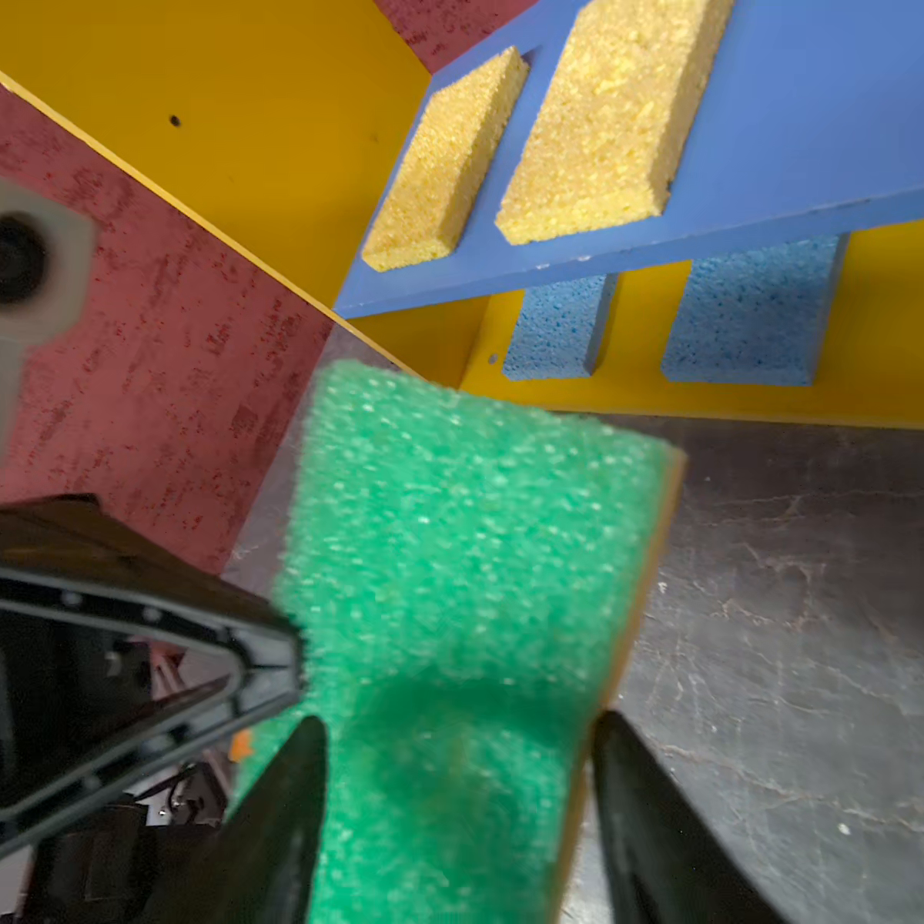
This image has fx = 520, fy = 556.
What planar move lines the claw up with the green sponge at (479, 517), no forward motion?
Move 6 mm to the right and 34 mm up to align with the green sponge at (479, 517).
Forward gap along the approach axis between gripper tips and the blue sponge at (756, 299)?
Approximately 218 mm.
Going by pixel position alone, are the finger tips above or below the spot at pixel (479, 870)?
In the camera image, the finger tips are above the spot at pixel (479, 870).
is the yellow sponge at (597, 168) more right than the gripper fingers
Yes.
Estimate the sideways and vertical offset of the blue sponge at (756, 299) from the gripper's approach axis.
To line the gripper up with the blue sponge at (756, 299) in its own frame, it should move 166 mm to the right and 29 mm up.
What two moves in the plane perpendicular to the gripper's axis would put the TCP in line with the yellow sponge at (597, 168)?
In gripper coordinates, pointing the fingers straight at the yellow sponge at (597, 168) calls for a shift of 59 mm to the right and 88 mm up.
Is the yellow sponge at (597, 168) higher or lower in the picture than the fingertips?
The yellow sponge at (597, 168) is higher in the picture.
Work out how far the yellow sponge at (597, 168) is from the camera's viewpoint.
Roughly 201 mm from the viewpoint.
